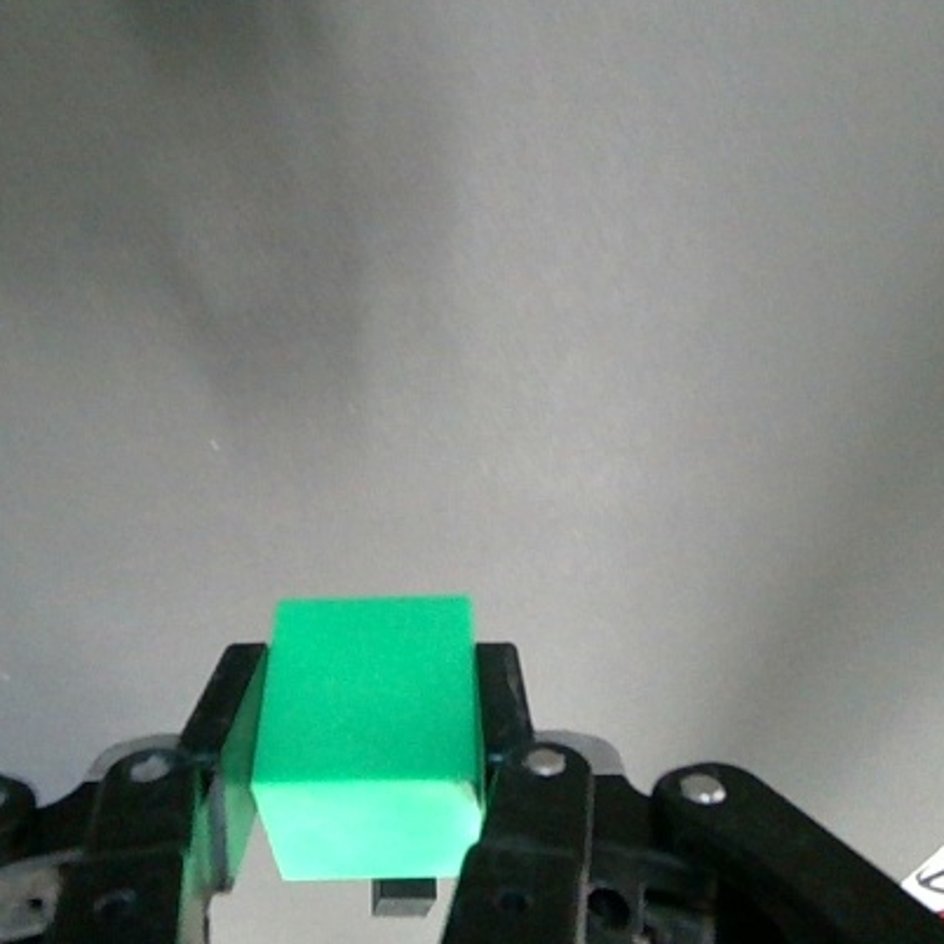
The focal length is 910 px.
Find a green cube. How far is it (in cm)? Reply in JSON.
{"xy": [369, 736], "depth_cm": 13.4}
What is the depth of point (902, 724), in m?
0.473
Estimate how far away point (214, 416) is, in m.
0.284
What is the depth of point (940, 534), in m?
0.349
